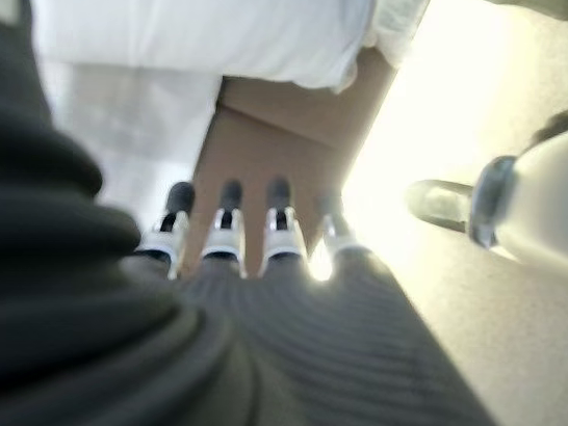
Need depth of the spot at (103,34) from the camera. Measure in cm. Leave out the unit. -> 20.3
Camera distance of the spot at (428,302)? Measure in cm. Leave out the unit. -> 46.9
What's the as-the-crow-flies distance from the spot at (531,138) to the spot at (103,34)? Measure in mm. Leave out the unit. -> 516
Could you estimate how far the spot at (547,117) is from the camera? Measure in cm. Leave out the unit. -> 44.7
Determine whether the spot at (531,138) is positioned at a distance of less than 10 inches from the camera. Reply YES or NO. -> NO.
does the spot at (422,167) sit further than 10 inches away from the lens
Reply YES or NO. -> YES.
